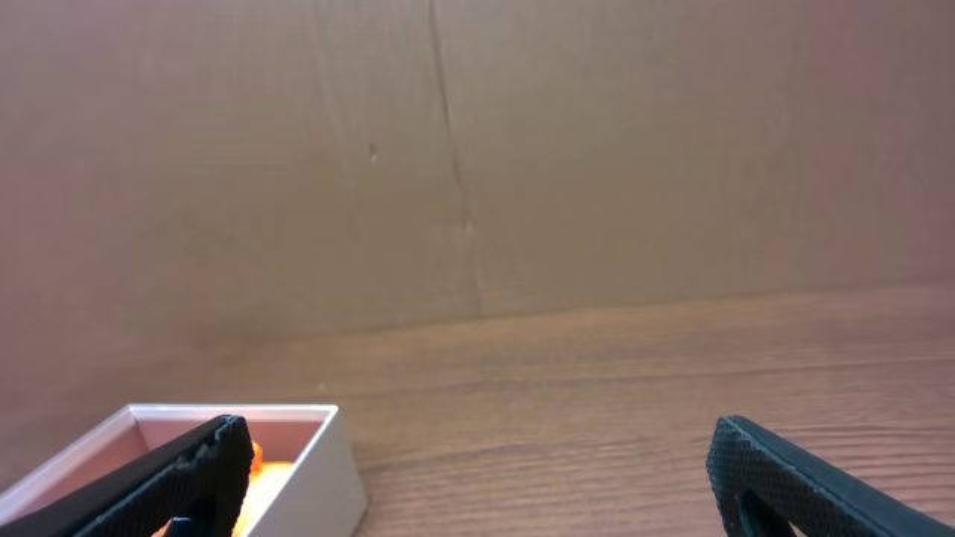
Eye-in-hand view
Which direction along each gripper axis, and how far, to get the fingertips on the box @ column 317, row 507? 99 millimetres to the left / 194 millimetres down / 141 millimetres forward
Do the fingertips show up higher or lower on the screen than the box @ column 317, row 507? higher
